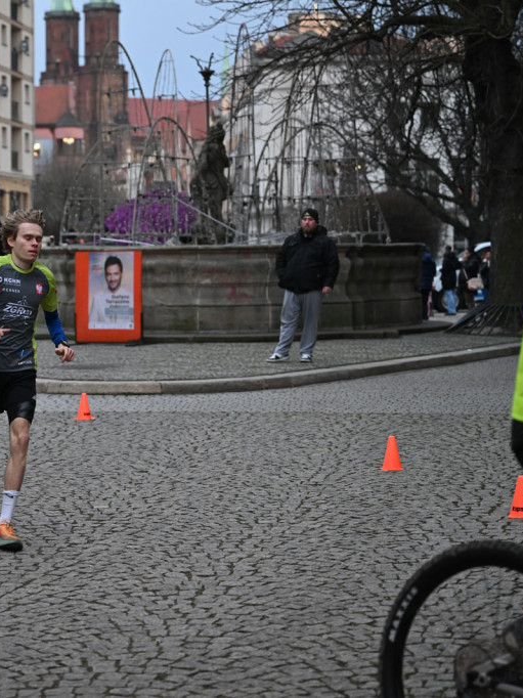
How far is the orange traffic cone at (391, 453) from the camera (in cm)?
968.0
